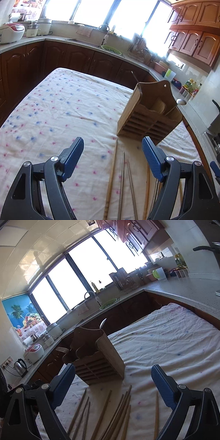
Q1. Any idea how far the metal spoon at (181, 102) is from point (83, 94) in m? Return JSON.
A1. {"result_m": 0.329}

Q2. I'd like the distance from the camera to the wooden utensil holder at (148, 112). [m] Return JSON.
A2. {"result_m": 0.229}

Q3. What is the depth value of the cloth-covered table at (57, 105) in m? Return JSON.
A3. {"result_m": 0.284}

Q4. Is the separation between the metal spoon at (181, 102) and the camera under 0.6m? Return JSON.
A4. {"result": true}

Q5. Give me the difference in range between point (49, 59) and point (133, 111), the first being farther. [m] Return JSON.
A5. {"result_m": 0.852}

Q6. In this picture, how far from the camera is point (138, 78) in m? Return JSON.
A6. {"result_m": 1.277}

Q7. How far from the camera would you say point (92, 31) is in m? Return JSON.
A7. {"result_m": 1.305}

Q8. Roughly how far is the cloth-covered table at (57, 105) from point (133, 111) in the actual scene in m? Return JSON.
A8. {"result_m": 0.215}

